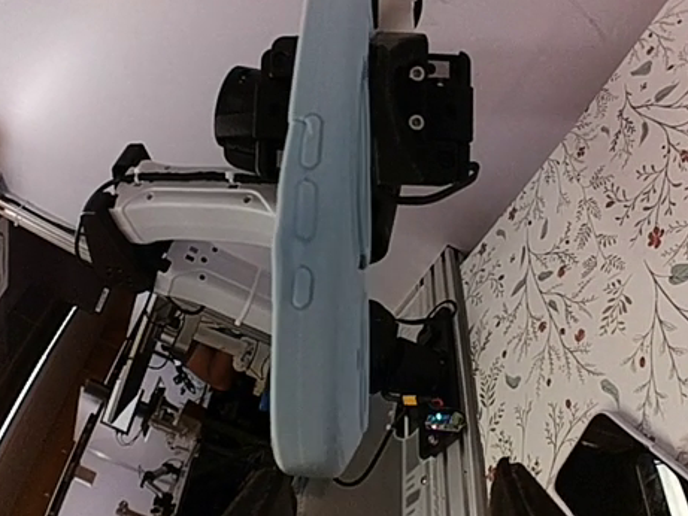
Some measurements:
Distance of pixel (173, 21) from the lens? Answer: About 57.1cm
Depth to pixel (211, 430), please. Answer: About 343.0cm
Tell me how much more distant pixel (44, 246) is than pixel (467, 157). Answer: About 59.0cm
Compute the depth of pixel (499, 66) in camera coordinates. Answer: About 57.3cm
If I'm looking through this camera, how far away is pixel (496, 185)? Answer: About 67.4cm
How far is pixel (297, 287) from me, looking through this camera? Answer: About 9.0cm
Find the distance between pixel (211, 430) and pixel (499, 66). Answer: About 340.9cm
